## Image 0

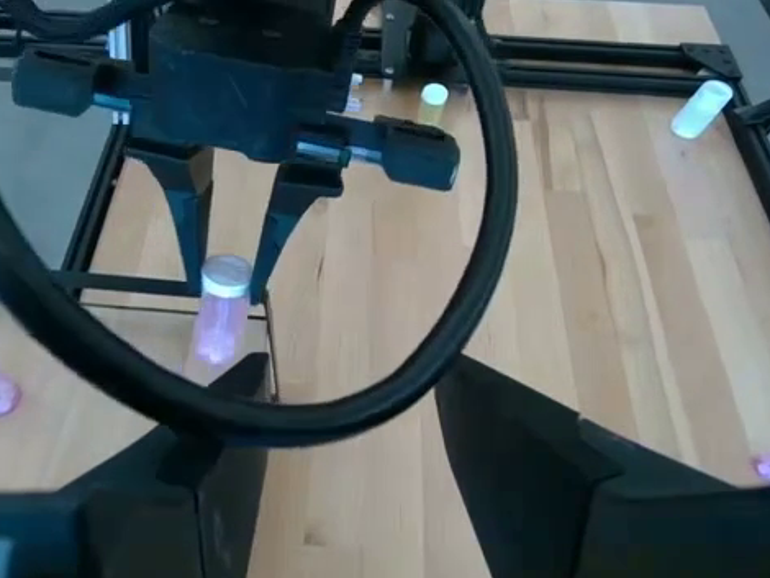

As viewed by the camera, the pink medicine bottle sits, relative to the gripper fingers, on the left.
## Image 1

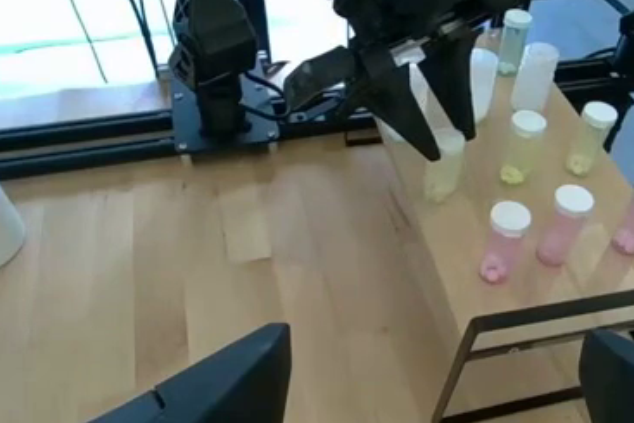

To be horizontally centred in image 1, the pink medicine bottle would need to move left.
